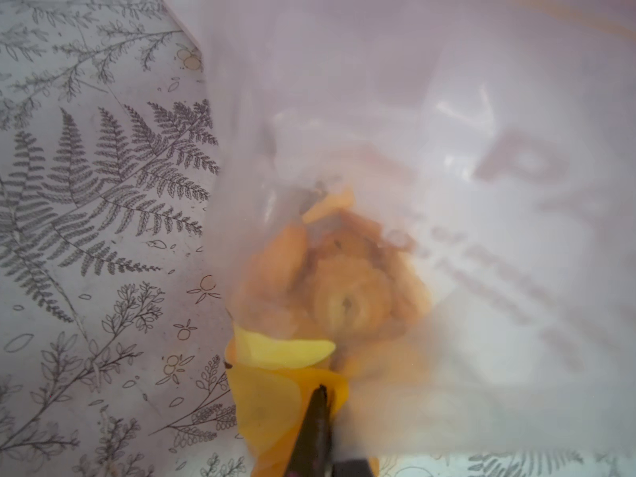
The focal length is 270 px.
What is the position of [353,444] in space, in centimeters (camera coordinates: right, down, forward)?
(0.9, 4.9, 6.6)

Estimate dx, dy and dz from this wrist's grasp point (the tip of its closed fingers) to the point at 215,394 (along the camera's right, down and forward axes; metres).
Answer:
(-0.057, 0.022, 0.044)

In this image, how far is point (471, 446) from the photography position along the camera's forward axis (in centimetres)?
15.7

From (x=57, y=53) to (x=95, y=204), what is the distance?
0.302ft

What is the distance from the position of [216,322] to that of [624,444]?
0.296 metres

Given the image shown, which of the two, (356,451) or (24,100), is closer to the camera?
(356,451)

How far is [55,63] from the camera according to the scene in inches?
6.52

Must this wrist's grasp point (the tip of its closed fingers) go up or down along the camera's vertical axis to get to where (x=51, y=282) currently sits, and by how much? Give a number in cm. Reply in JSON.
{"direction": "up", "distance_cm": 3.4}

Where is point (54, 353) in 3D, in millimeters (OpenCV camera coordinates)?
(-123, 50, 129)

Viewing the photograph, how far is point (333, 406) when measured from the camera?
82mm

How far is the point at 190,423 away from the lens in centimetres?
13.2

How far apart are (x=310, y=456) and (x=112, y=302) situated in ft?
0.422

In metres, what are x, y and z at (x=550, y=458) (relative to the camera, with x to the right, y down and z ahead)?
(0.156, 0.138, 0.165)

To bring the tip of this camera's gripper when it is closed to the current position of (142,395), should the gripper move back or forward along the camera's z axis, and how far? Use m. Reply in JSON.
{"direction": "forward", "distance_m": 0.038}

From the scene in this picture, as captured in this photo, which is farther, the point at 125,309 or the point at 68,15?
the point at 68,15

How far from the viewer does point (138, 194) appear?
0.511ft

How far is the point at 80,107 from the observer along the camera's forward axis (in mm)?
162

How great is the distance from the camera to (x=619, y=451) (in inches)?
6.89

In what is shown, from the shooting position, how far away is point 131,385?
0.132 m

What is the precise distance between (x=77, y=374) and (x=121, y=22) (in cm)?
19.6

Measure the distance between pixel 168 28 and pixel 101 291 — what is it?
16.4 centimetres

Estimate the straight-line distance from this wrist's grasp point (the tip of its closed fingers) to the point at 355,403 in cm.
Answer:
5.1

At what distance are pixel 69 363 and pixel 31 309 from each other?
0.030 m

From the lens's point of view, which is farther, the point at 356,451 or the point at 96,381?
the point at 96,381

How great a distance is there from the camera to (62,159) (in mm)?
152

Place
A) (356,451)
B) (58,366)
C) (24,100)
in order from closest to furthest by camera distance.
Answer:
1. (356,451)
2. (58,366)
3. (24,100)

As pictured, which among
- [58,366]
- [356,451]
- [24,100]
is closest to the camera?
[356,451]
